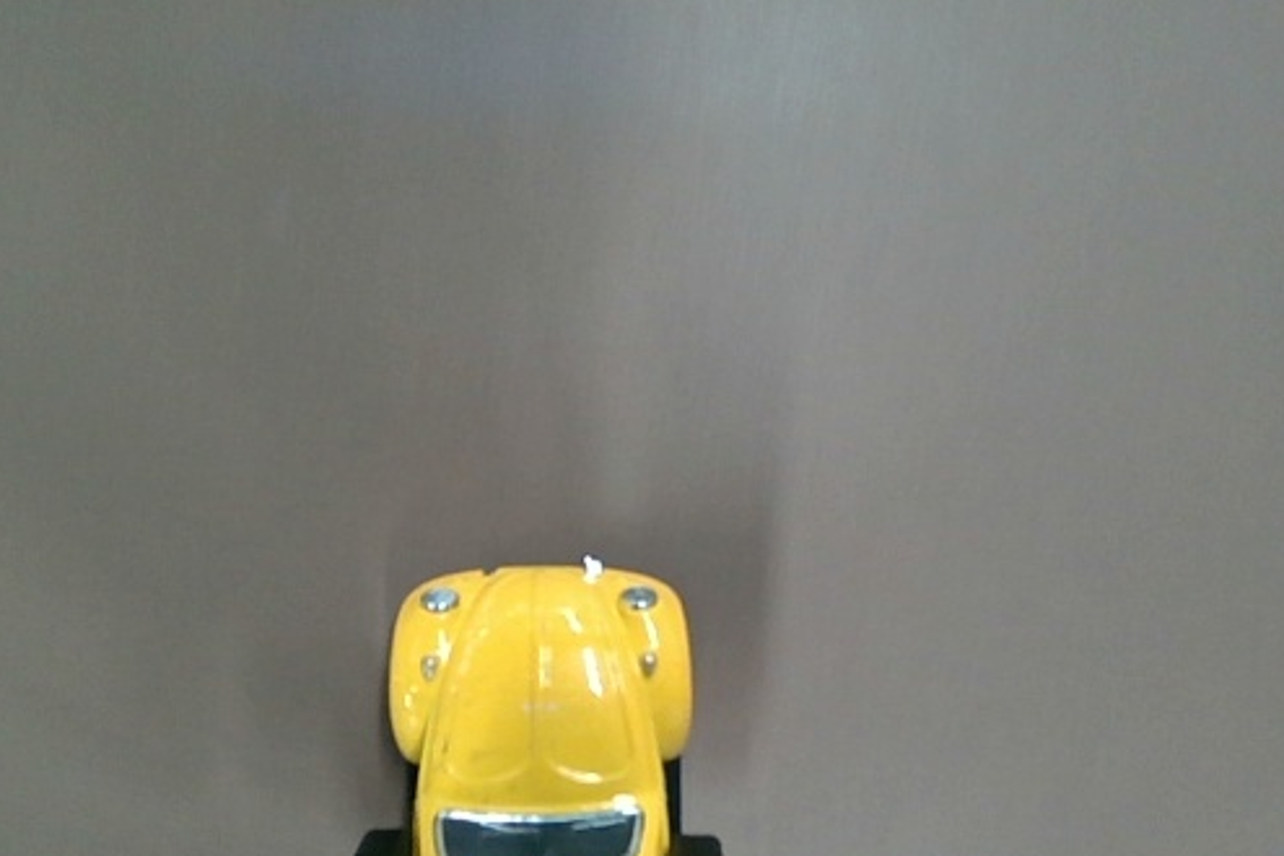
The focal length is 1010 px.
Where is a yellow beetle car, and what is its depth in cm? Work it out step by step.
Pixel: (540, 683)
Edge pixels: (416, 852), (665, 852)
Size in the image = 665 - 416 = 249 px
Real size ≈ 3.5 cm
Depth = focal length × real size / size in the image = 1010 × 3.5 / 249 = 14.2 cm
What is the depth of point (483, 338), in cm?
16.3
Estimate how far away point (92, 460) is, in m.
0.160
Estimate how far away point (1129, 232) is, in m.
0.170
